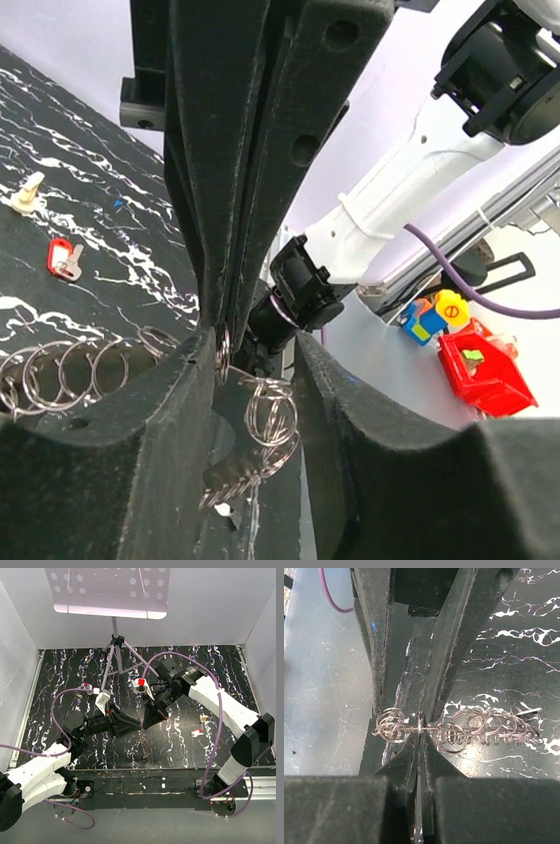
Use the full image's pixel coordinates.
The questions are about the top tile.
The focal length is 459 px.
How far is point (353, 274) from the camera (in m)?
0.474
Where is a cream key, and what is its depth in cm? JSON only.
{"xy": [25, 195], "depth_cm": 45.1}
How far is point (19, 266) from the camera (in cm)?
41.9
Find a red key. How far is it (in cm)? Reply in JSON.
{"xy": [64, 258], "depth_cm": 45.6}
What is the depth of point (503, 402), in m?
0.833
